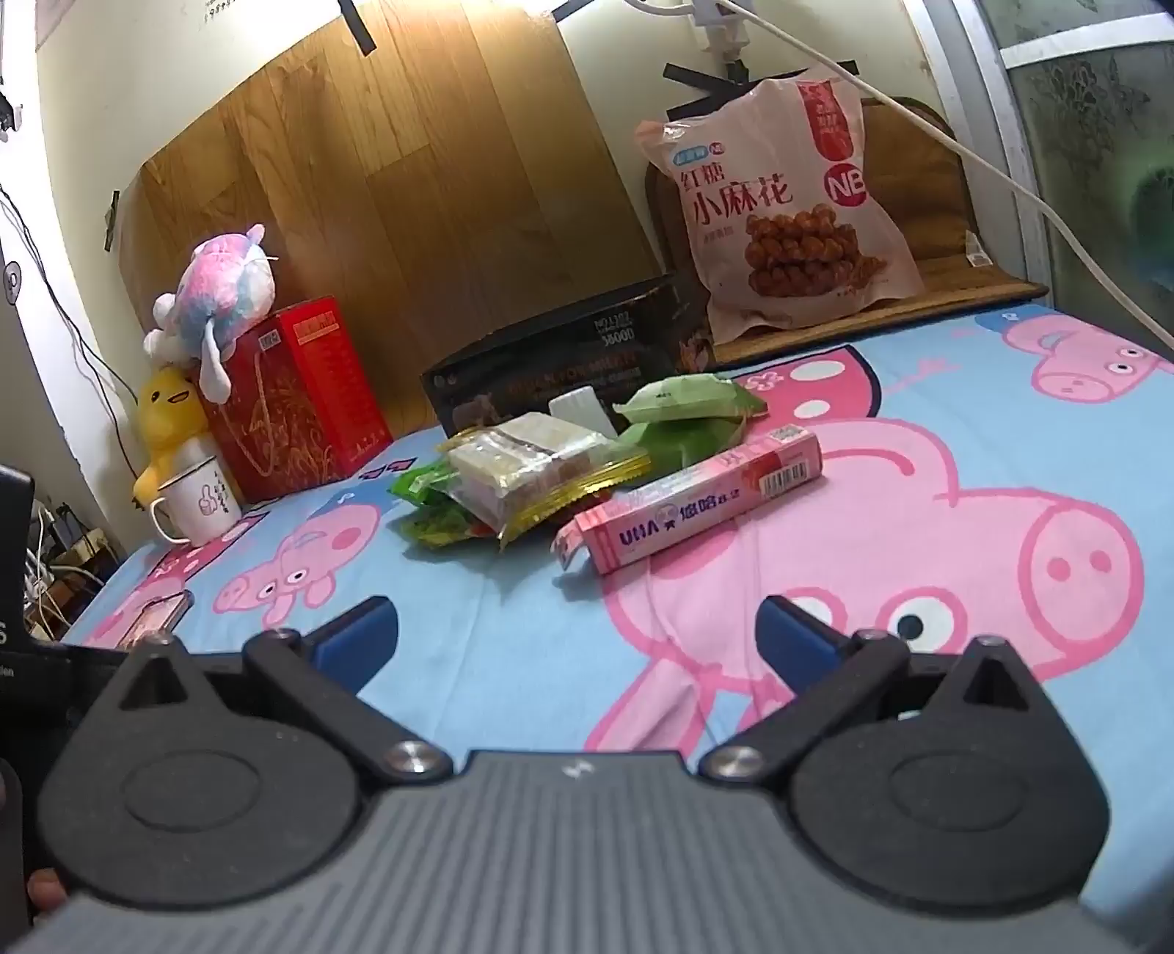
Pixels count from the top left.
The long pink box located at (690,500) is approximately 2.9 cm in width.
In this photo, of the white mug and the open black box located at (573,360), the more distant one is the white mug.
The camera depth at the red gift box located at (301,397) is 52.6 cm.
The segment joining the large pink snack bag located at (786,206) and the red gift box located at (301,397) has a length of 51.3 cm.
